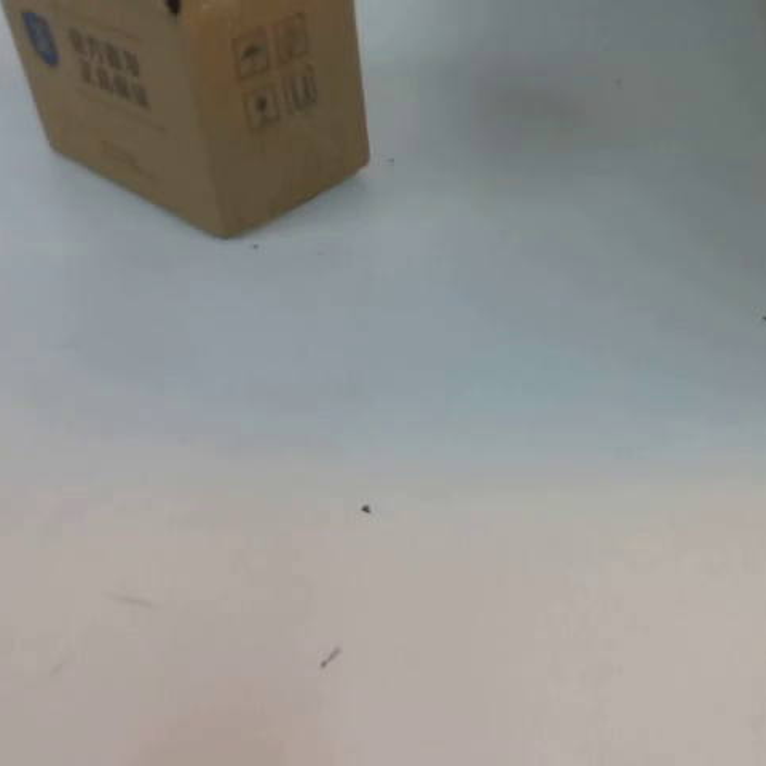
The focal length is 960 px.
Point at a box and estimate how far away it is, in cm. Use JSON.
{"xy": [217, 107], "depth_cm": 38.2}
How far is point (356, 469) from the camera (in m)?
0.304
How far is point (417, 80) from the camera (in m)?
0.550
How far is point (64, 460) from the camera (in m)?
0.316
